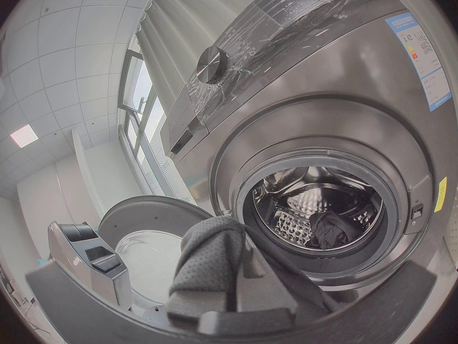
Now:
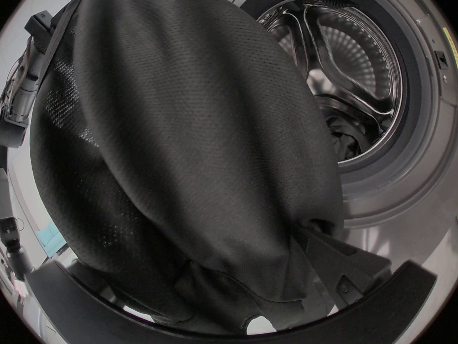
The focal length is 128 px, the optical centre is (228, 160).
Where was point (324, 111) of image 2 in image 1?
[323, 190]
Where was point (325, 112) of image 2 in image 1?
[323, 191]
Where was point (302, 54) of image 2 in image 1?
hidden
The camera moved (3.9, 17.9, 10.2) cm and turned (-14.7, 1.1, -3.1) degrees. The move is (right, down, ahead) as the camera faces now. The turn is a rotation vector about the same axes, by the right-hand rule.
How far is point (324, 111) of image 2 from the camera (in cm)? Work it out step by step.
Match in image 1: (323, 190)
Lens distortion: too large to triangulate
Depth by eye ≈ 33.4 cm
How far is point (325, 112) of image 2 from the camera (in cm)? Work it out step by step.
Match in image 1: (323, 191)
Lens distortion: too large to triangulate
Depth by eye ≈ 33.6 cm
